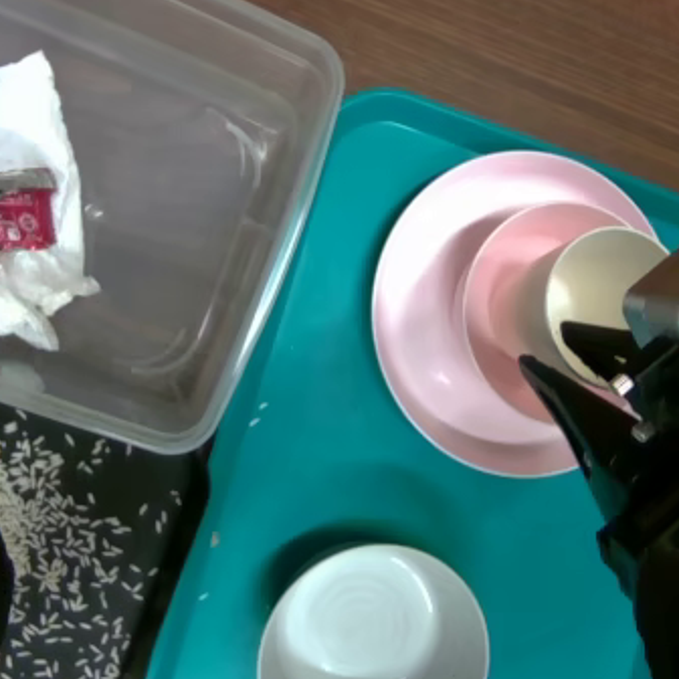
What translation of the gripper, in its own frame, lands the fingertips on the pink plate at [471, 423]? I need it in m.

Right: 0.083 m, down: 0.143 m, forward: 0.248 m.

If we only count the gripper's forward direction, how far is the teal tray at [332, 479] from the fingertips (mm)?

~230 mm.

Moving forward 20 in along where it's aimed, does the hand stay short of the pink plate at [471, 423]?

No.

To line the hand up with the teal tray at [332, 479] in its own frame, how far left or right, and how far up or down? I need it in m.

Right: 0.003 m, down: 0.170 m.

